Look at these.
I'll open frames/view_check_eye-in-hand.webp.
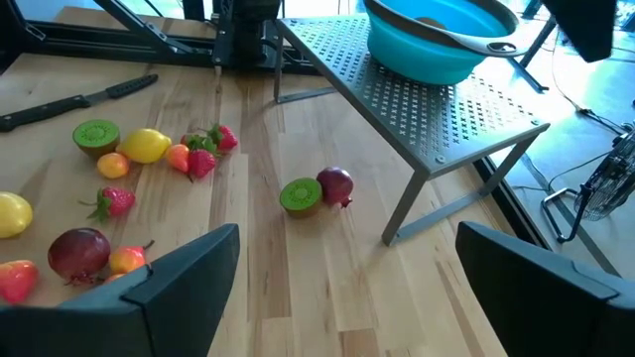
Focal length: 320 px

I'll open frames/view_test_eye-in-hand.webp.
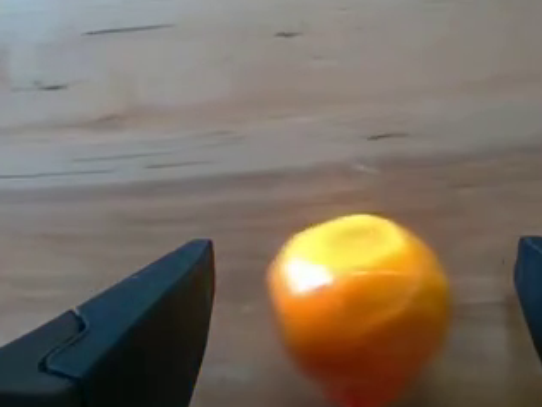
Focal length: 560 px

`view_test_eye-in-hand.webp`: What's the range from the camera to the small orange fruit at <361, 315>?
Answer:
From the lens, the small orange fruit at <361, 315> is about 0.091m away.
